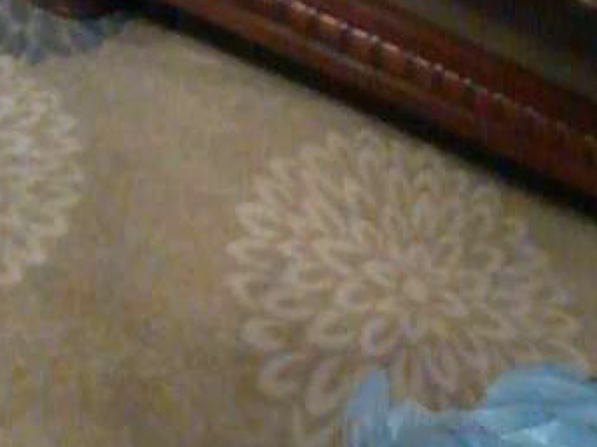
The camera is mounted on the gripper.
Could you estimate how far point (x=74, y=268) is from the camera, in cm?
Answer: 58.9 cm.
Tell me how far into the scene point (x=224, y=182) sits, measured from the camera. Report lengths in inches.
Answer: 28.0 in.
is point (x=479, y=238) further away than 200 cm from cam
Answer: No.
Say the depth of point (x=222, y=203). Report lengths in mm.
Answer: 691 mm.
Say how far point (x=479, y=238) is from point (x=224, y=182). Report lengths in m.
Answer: 0.344 m.
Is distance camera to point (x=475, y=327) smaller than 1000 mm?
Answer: Yes.
